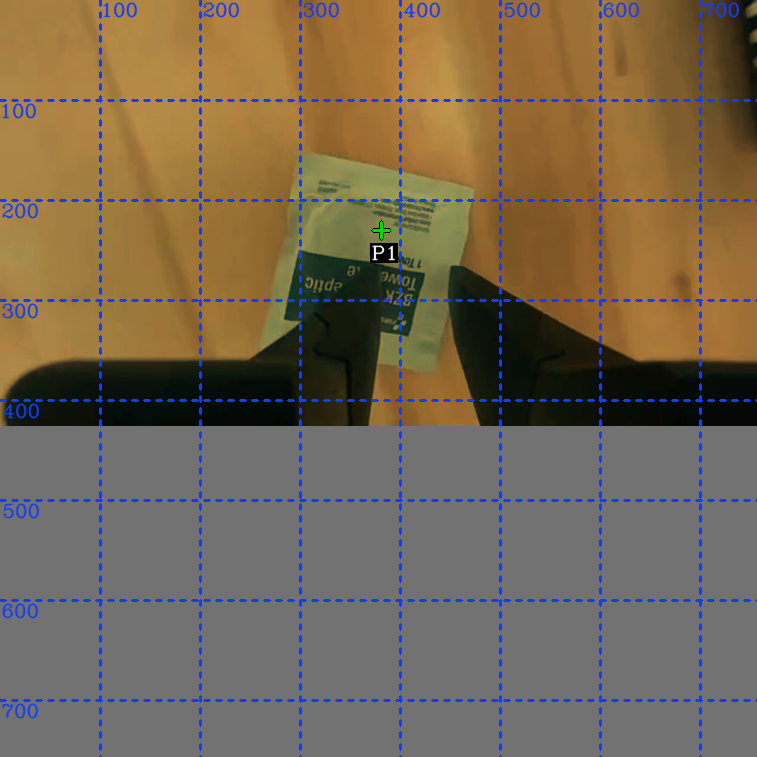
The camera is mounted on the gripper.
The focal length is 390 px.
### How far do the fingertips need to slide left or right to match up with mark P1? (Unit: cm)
1.0 cm left

